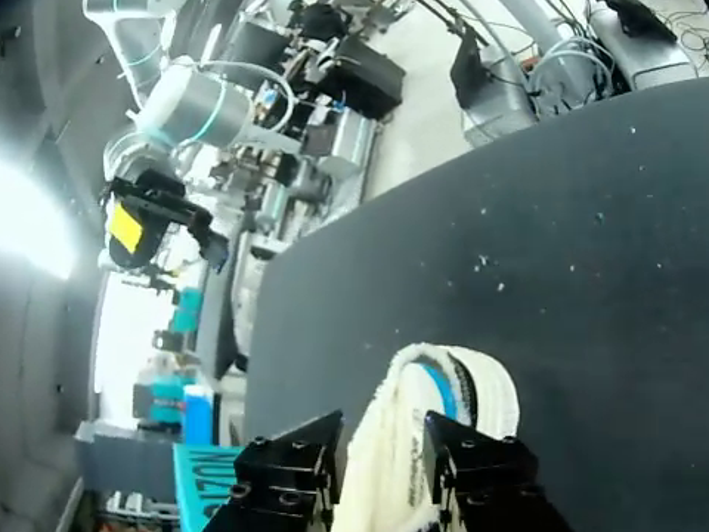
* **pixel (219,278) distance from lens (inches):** 57.5
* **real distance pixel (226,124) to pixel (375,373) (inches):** 16.3
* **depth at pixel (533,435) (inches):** 5.2
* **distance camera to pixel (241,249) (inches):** 48.9
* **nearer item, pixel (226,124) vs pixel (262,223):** pixel (226,124)
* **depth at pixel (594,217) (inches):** 5.4
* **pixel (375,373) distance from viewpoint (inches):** 10.3
